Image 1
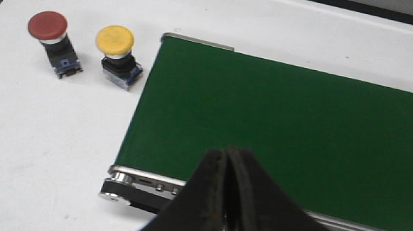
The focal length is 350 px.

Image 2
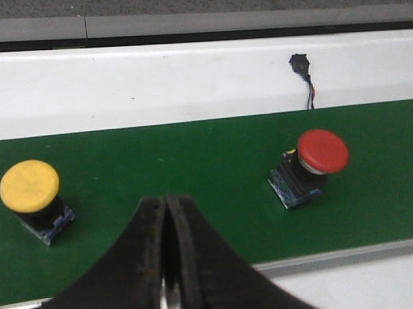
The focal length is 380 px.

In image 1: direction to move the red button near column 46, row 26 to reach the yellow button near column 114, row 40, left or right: right
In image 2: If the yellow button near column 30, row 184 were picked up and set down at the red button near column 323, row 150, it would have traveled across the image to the right.
